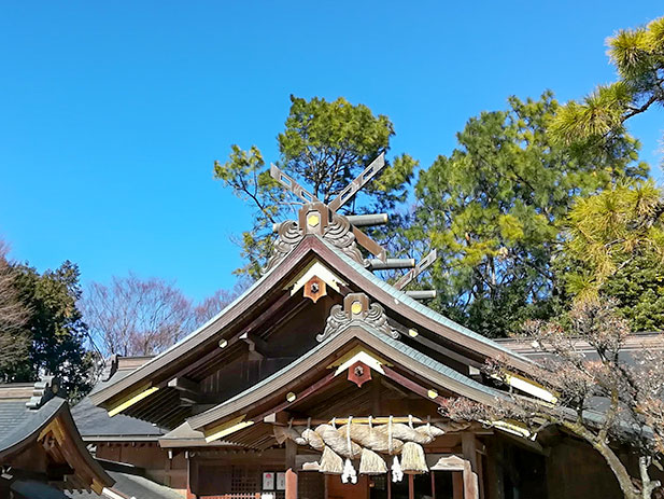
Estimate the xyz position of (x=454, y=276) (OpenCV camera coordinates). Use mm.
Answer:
(4723, 1034, 25377)

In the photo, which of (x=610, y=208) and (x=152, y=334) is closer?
(x=610, y=208)

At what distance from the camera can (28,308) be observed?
103 feet

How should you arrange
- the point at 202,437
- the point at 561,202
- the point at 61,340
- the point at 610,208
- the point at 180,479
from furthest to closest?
the point at 61,340
the point at 561,202
the point at 180,479
the point at 202,437
the point at 610,208

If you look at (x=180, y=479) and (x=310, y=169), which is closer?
(x=180, y=479)

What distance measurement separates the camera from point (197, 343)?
10.2 m

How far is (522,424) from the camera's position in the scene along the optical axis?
7632mm

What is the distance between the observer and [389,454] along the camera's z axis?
8.39 m

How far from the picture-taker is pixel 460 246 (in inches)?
1001

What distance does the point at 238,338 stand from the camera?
1058 cm

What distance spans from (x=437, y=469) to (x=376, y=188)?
73.5ft

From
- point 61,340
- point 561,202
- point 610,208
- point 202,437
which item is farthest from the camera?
point 61,340

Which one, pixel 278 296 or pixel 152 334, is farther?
pixel 152 334

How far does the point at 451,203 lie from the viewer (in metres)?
27.7

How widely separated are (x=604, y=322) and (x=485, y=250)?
17991mm

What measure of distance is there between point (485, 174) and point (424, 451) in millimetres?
20291

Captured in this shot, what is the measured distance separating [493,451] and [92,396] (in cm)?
617

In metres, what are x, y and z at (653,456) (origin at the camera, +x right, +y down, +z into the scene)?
(3.76, 2.41, 7.66)

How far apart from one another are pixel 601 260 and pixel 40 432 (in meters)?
7.99

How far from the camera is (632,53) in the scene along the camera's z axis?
7.19 m

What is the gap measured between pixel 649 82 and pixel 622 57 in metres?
0.45

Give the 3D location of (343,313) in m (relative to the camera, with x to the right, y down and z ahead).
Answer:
(0.16, 0.84, 8.81)

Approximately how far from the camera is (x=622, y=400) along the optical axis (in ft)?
23.8
